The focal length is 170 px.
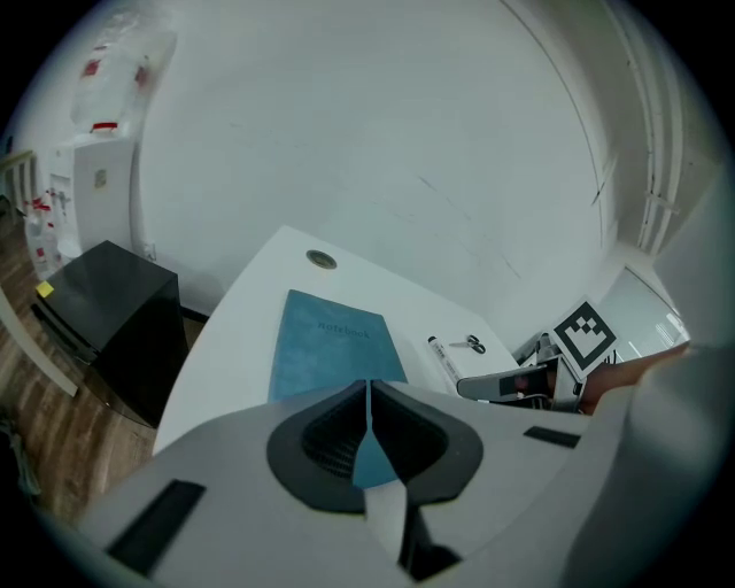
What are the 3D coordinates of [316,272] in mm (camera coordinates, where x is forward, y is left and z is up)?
(303, 91, 39)

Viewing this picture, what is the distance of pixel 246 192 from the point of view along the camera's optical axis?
0.475m

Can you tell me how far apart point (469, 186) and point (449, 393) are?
74.7cm

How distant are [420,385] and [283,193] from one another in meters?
0.657

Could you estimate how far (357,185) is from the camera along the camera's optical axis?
0.538 m

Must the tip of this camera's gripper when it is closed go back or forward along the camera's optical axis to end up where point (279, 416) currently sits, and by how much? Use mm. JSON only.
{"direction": "back", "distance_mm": 52}

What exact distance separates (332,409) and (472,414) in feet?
0.199

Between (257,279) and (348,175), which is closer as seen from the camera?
(257,279)

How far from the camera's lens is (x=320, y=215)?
1.881 ft

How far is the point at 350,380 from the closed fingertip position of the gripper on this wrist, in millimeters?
64

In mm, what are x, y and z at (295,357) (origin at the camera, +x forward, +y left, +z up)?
(150, 66, -59)

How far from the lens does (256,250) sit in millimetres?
595

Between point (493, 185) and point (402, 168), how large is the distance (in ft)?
1.411

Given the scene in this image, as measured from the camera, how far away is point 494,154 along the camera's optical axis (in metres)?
0.500

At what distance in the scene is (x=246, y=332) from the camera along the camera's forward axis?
0.502 feet

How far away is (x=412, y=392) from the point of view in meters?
0.091

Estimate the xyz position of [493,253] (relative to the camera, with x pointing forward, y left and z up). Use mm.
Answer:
(791, -671, 218)

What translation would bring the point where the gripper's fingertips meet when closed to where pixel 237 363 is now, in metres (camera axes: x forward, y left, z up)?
(0.016, 0.122, -0.008)

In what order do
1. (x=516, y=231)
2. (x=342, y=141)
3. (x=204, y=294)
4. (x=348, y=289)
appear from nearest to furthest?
1. (x=348, y=289)
2. (x=342, y=141)
3. (x=204, y=294)
4. (x=516, y=231)

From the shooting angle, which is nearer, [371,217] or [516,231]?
[371,217]

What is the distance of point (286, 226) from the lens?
0.387 m

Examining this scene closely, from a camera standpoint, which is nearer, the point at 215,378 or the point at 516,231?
the point at 215,378

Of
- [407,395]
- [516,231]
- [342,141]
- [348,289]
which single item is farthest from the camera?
[516,231]

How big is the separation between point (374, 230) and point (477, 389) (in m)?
0.597

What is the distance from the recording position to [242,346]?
14.1 centimetres

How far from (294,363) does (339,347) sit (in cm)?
5.5

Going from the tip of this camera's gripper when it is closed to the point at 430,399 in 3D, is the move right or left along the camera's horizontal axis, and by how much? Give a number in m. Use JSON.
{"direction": "right", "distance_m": 0.024}
